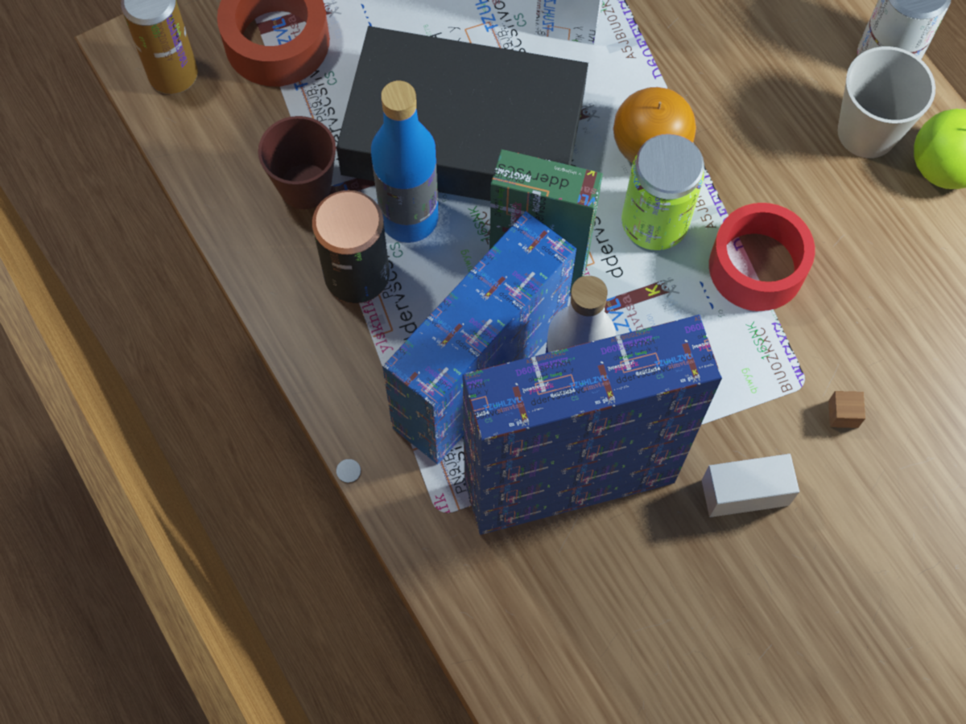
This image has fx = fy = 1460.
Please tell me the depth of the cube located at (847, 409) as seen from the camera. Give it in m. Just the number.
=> 1.39
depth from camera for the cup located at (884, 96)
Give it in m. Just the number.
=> 1.51
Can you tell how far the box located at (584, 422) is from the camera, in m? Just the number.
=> 1.13
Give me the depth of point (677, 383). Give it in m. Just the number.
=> 1.12
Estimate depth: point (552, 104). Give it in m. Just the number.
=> 1.47
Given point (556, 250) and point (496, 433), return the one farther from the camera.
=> point (556, 250)
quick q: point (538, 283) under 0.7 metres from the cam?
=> no
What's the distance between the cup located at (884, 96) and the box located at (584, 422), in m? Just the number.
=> 0.60
